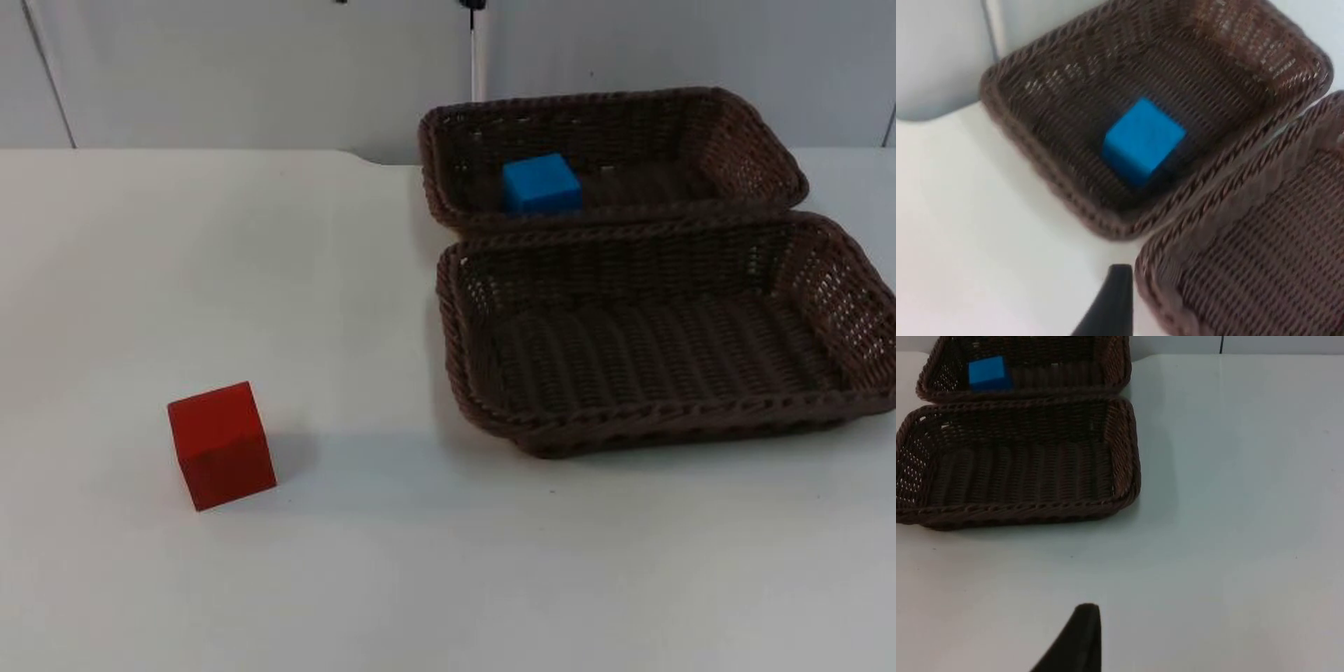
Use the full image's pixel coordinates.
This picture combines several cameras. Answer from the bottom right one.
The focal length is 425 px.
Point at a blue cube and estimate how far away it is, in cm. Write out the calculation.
Pixel: (988, 372)
Edge pixels: (968, 374), (1010, 373)
Size in the image = sqrt((1010 - 968)^2 + (374 - 373)^2) = 42 px
True size: about 5.7 cm
Distance from the camera = focal length * true size / size in the image = 425 * 5.7 / 42 = 57.7 cm
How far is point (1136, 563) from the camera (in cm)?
46.5
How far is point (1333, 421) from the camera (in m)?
0.600
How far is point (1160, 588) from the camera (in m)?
0.443
